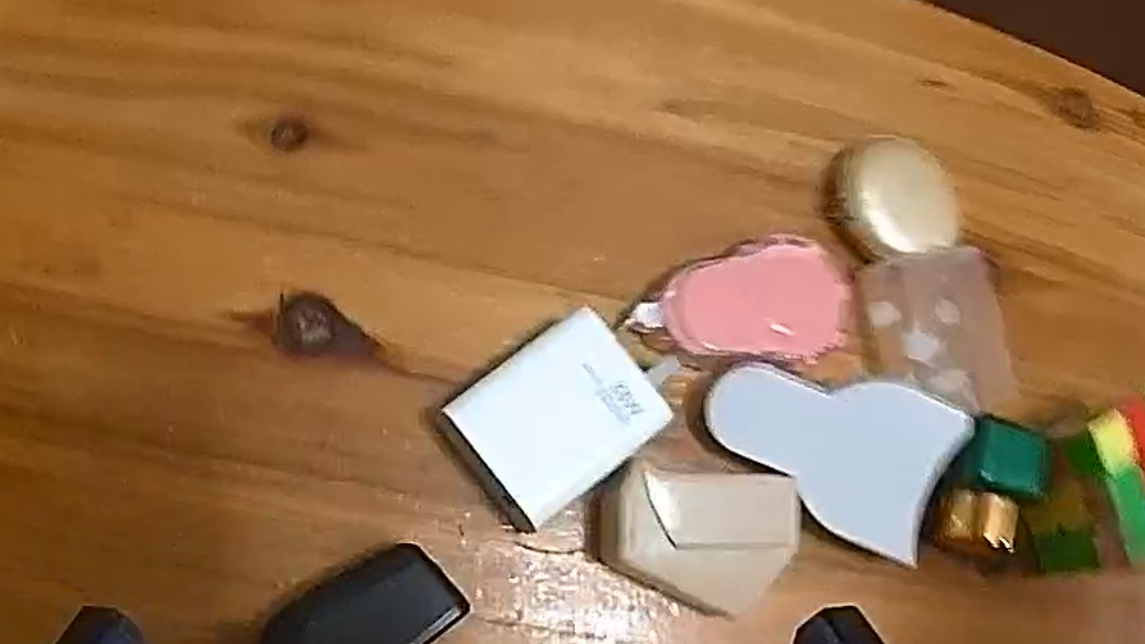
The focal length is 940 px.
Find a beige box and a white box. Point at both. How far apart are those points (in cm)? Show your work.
Beige box: pixel (703, 533), depth ~ 26.2 cm
White box: pixel (558, 414), depth ~ 26.3 cm
Gap across the image ~ 5.5 cm
Depth gap = 26.3 - 26.2 = 0.1 cm
Total distance = sqrt(gap across the image**2 + depth gap**2) = sqrt(5.5**2 + 0.1**2) = 5.5 cm
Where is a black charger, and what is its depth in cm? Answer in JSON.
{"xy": [360, 635], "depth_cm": 24.8}
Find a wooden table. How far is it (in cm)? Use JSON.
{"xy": [154, 144], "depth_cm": 29.6}
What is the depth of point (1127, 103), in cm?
34.8
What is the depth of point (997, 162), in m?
0.33
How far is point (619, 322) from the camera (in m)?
0.30
